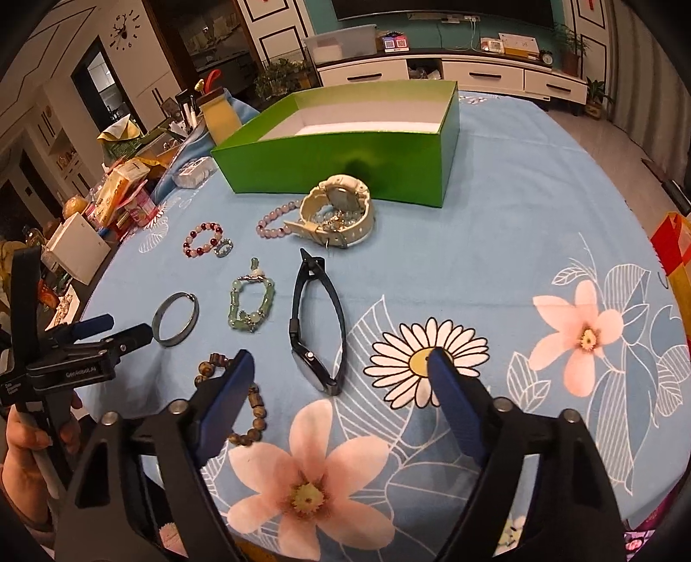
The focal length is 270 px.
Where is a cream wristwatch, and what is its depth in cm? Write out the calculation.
Position in the image: (353, 199)
Endpoints: (315, 241), (363, 182)
Span in pixels = √((363 − 315)² + (241 − 182)²) = 76 px
True span ≈ 6.4 cm
Depth = focal length × true span / span in pixels = 270 × 6.4 / 76 = 22.7 cm
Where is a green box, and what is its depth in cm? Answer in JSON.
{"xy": [392, 135], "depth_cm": 18.2}
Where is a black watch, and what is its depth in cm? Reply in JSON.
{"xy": [310, 365], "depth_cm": 13.5}
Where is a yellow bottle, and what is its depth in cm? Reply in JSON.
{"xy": [221, 119], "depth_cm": 42.2}
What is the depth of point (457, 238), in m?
0.198
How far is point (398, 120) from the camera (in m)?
0.347
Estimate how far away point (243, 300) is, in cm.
21.4
